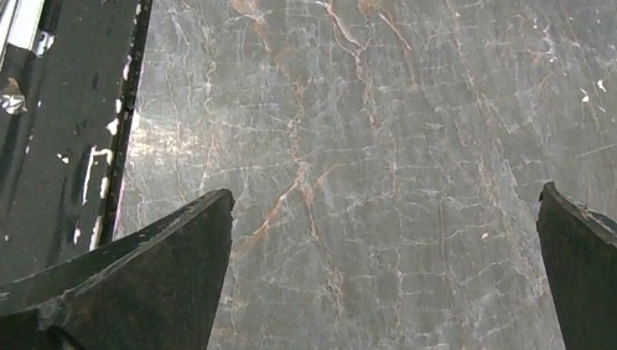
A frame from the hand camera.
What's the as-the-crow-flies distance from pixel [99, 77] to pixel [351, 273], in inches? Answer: 7.0 inches
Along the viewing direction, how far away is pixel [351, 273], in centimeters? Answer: 32.0 centimeters
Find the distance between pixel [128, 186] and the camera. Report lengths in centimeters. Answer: 30.1 centimeters
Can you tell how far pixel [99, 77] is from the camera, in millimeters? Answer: 312 millimeters
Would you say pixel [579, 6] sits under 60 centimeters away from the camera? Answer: yes
